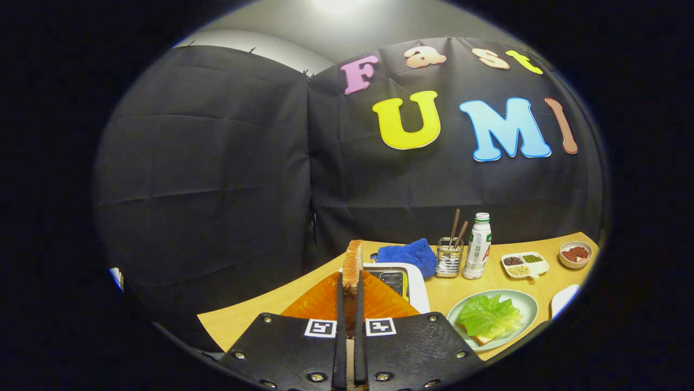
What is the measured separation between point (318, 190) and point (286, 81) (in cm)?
84.2

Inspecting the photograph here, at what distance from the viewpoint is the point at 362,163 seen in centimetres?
83.0

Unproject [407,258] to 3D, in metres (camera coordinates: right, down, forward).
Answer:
(0.159, 0.185, 0.469)

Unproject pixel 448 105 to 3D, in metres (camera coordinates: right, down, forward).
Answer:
(0.402, -0.466, 0.554)

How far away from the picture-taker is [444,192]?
2.063 ft

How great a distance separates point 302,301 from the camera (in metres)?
0.09

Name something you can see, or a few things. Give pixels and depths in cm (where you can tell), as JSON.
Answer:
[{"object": "white toaster", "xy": [413, 279], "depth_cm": 19.0}, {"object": "white tray", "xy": [564, 299]}, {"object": "pale green plate", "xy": [524, 300]}, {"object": "blue cloth", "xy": [407, 253], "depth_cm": 49.4}, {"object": "white bottle", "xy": [479, 246], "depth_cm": 34.8}, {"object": "small bowl", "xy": [575, 254]}]

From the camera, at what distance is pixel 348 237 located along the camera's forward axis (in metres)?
0.93

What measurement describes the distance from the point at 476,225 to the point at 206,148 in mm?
964

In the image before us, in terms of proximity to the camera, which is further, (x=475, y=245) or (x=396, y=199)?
(x=396, y=199)

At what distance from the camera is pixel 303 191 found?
0.98m

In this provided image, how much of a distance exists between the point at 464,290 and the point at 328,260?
0.86 meters

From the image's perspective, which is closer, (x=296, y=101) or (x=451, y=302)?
(x=451, y=302)

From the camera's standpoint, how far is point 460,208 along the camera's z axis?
1.950 ft

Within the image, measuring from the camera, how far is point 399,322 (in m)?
0.06

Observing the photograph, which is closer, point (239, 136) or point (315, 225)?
point (239, 136)

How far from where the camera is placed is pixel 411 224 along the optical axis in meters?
0.73

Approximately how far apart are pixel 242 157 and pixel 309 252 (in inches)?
28.34
